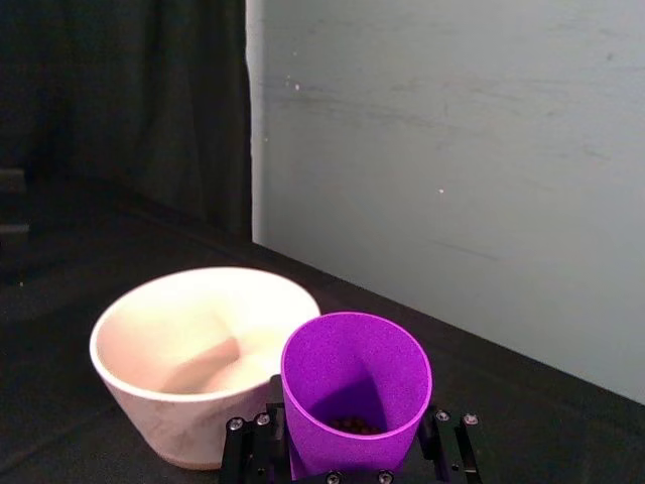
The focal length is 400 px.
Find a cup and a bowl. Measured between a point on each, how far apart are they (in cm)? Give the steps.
Cup: pixel (355, 378), depth ≈ 15.9 cm
Bowl: pixel (172, 398), depth ≈ 17.6 cm
Gap in the image plane ≈ 8.1 cm
Depth gap = 17.6 − 15.9 = 1.7 cm
Straight-line distance = √(gap in the image plane² + depth gap²) = √(8.1² + 1.7²) = 8.3 cm
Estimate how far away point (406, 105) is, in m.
0.667
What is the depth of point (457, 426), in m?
0.130
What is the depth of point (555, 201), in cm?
57.3
